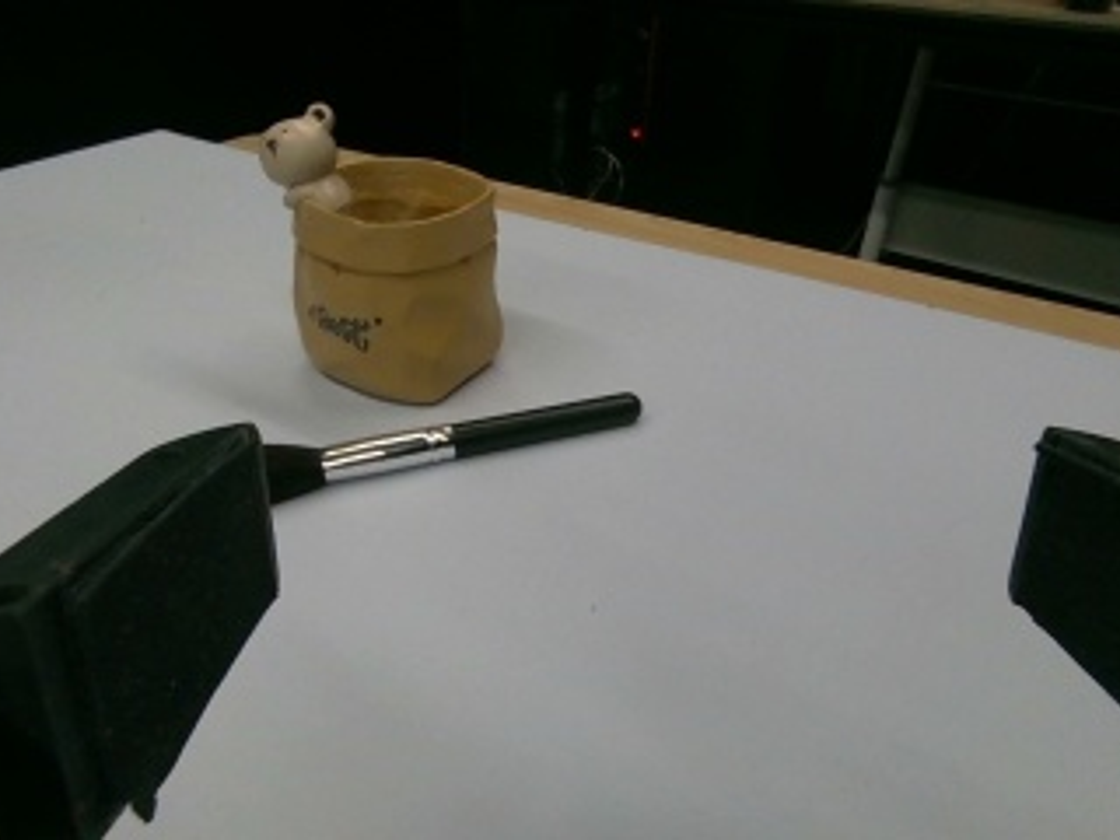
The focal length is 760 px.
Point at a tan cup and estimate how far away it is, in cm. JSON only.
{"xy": [397, 253], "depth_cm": 26.4}
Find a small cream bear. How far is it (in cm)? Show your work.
Position in the image: (299, 148)
Edge pixels: (262, 168), (334, 154)
Size in pixels = √((334 - 262)² + (168 - 154)²) = 73 px
Real size ≈ 2.6 cm
Depth = focal length · real size / size in pixels = 760 · 2.6 / 73 = 27.1 cm
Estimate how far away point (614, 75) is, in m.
1.956
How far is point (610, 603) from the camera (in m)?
0.221
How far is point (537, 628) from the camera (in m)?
0.214
